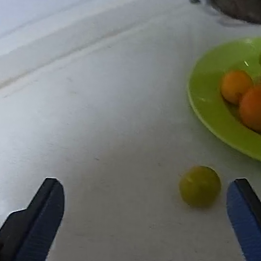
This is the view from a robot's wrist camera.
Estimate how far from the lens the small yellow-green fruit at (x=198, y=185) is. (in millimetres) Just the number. 192
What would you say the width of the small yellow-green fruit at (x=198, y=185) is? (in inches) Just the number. 1.2
